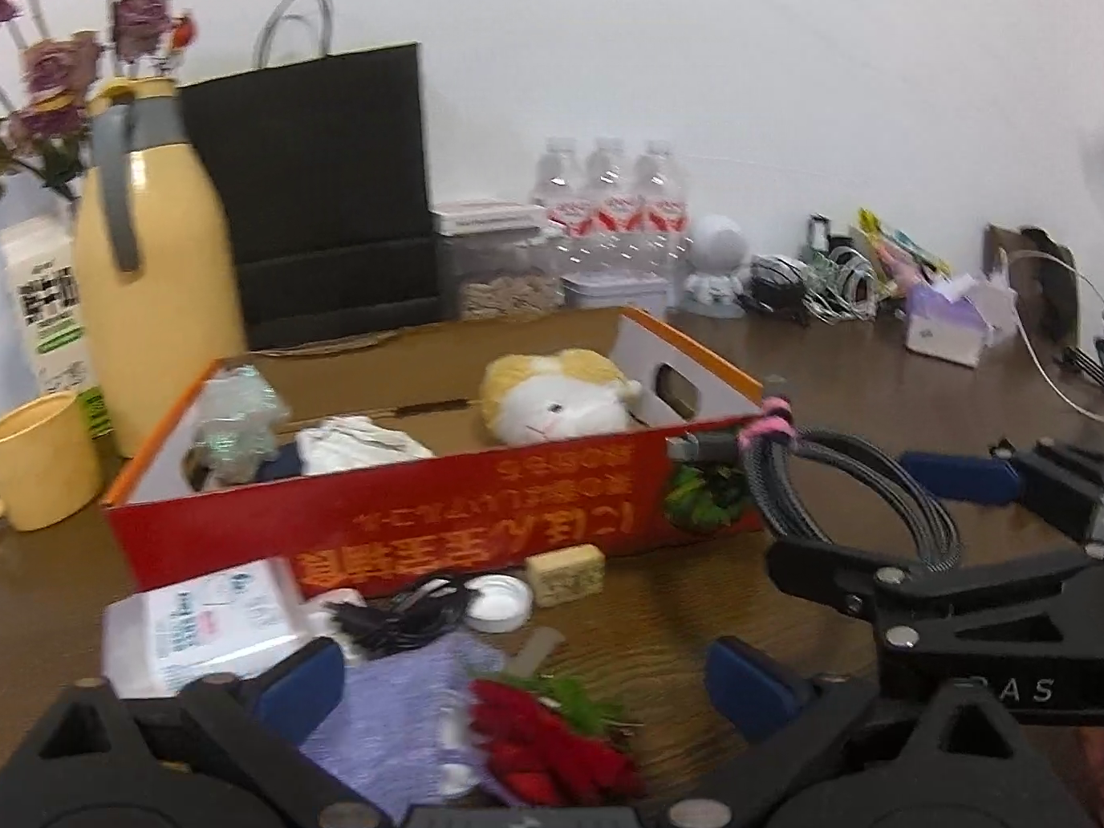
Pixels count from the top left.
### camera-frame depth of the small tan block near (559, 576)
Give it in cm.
It's about 26.1cm away.

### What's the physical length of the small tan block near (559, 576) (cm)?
Around 3.5cm long.

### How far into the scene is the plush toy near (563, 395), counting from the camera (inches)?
Maybe 13.1in.

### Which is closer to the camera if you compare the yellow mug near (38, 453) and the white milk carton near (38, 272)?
The yellow mug, I think.

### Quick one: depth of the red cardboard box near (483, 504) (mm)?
I'd say 257mm.

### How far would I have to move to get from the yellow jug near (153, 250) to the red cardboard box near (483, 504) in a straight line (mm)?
Straight line: 329mm.

